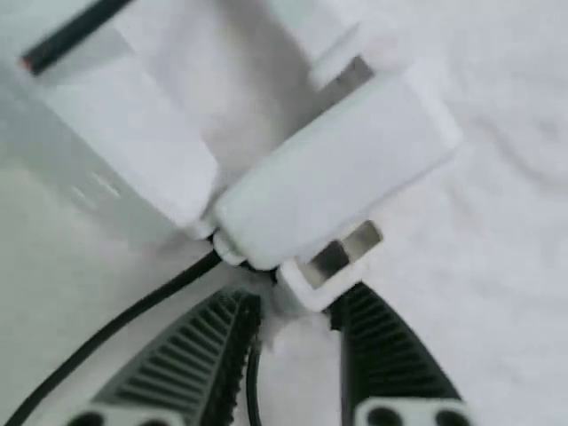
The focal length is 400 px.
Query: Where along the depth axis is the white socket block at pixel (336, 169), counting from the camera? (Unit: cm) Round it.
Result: 9 centimeters
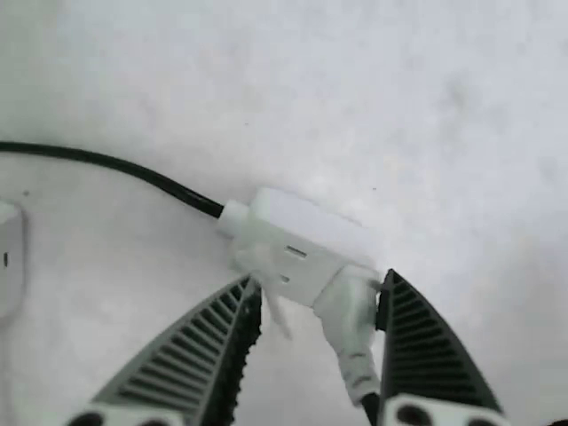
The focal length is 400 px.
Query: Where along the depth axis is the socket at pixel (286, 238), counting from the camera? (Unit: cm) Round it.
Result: 14 centimeters
